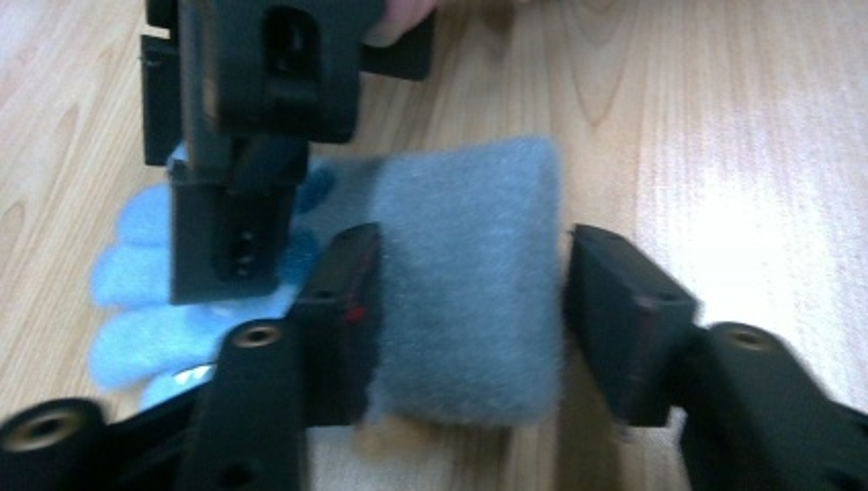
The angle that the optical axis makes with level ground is 62 degrees.
